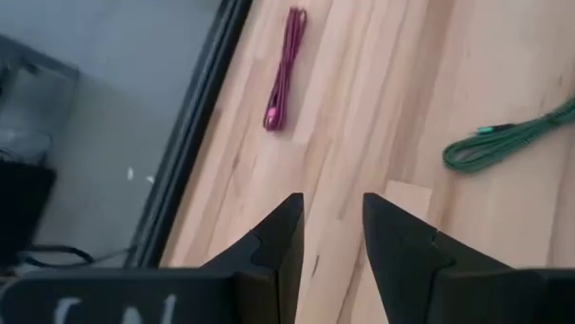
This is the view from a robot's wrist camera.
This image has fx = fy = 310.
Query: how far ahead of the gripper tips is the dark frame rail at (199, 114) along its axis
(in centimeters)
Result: About 30.6 cm.
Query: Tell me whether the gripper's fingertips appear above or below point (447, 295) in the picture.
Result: Above.
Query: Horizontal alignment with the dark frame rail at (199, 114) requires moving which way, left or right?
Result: Left.
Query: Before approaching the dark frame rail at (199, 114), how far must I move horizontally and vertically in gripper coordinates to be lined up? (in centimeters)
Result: 15.5 cm to the left, 3.4 cm down.
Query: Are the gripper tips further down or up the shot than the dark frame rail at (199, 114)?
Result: Down.
